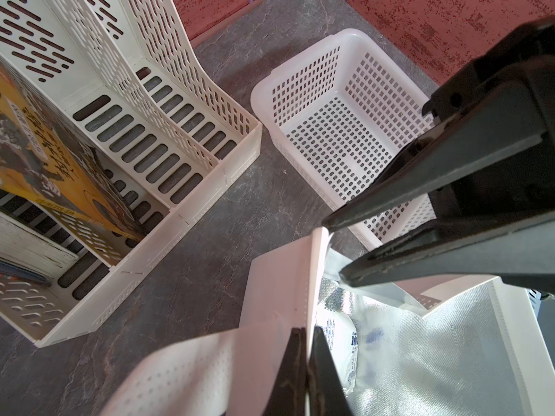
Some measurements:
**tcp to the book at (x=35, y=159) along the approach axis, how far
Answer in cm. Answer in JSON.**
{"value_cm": 10.9}

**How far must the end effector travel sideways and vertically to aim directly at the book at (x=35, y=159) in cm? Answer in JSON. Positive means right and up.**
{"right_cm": -20.4, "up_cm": 3.8}

